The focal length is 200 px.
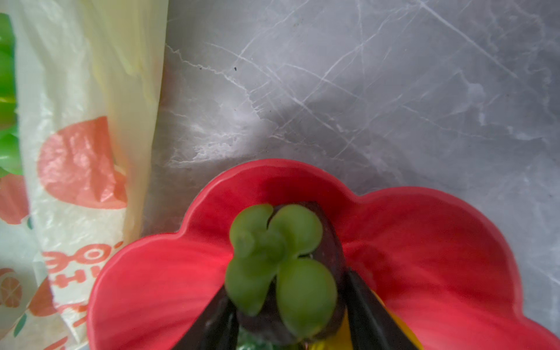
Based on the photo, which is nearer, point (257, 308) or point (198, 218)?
point (257, 308)

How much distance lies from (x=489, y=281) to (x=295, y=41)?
6.53 inches

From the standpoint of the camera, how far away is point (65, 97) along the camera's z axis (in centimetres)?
7.3

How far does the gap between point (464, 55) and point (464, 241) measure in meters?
0.109

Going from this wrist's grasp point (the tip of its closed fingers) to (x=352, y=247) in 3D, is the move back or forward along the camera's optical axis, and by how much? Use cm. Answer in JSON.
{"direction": "forward", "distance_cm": 3.3}

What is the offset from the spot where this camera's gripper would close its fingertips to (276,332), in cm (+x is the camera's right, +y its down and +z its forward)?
(-0.5, 0.1, -2.7)

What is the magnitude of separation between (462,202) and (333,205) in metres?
0.055

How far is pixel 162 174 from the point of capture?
14.8cm

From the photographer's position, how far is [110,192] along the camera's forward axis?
91mm

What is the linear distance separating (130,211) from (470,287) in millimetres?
181

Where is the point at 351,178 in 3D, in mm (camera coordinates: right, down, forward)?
(44, 5, 136)

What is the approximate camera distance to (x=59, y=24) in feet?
0.222

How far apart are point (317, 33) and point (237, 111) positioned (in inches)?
2.87

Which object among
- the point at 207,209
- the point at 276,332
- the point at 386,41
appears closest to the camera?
the point at 276,332

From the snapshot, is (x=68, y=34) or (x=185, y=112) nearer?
(x=68, y=34)

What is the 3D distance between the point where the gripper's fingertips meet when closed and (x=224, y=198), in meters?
0.050

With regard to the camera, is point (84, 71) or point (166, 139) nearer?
point (84, 71)

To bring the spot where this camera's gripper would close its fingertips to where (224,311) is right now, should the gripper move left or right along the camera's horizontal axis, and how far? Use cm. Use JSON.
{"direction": "left", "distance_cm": 2.5}

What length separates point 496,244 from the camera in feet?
0.284

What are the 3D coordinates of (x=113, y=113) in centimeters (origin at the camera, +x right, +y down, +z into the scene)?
(-7.6, -2.4, 8.6)

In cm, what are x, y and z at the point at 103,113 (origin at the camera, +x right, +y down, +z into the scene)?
(-7.8, -2.3, 8.2)

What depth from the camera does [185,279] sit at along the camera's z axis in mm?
127

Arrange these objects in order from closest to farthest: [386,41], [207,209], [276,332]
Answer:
[276,332] < [207,209] < [386,41]

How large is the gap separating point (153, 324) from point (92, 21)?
150 millimetres

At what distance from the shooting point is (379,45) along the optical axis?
12.9 cm

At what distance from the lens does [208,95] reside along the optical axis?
14.0 centimetres

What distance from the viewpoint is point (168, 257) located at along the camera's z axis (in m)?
0.111
